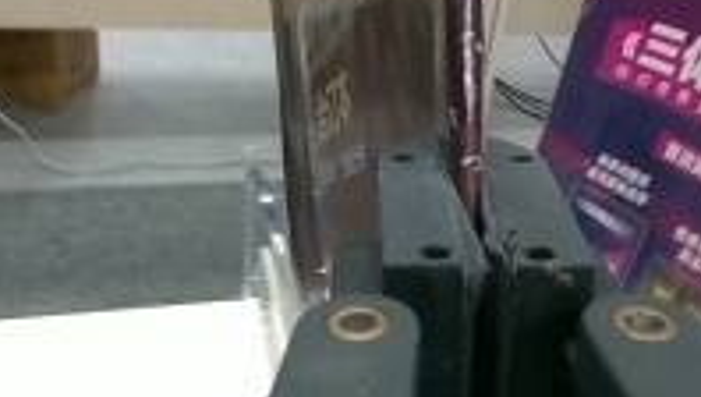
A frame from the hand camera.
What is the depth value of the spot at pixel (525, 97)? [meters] 2.152 meters
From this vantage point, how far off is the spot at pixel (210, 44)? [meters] 2.266 meters
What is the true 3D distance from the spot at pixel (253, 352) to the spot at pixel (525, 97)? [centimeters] 186.3 centimeters
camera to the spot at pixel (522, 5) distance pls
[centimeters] 164.2 centimeters
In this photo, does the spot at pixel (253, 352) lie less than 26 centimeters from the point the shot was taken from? No
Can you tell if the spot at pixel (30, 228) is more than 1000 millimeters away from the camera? Yes
